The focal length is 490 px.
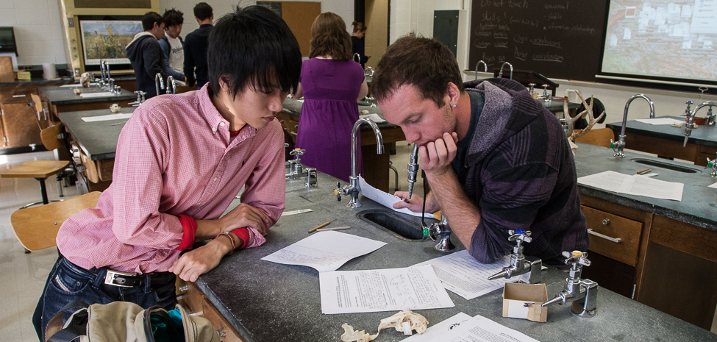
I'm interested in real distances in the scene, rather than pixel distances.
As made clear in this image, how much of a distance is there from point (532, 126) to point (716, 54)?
187 inches

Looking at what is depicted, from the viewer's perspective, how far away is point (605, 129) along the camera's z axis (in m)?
3.52

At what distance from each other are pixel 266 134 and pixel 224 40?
1.33 feet

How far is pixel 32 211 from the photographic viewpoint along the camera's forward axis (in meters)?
2.41

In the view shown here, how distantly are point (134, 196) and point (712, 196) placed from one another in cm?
232

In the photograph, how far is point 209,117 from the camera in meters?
1.36

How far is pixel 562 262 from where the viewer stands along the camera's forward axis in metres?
1.48

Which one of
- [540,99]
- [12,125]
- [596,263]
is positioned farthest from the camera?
[12,125]

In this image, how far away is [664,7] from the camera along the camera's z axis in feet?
16.8

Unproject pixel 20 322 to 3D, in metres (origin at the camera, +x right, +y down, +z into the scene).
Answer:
(-1.78, 0.80, 2.59)

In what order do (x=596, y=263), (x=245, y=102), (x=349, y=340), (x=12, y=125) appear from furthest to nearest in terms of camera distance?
(x=12, y=125) → (x=596, y=263) → (x=245, y=102) → (x=349, y=340)

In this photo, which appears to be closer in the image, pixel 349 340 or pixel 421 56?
pixel 349 340

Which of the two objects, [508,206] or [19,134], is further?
[19,134]

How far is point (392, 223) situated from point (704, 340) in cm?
104

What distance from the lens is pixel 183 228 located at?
1.39 m

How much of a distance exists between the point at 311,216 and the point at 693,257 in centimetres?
179

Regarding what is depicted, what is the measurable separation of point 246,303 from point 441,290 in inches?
19.5

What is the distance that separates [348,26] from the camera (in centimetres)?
879

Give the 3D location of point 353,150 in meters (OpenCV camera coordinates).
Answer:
(-0.02, -0.08, 1.90)

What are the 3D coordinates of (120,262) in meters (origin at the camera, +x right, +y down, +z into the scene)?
(-0.67, 0.25, 1.37)

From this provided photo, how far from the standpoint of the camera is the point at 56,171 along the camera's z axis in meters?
3.82

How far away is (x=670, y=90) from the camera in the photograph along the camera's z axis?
5.16m
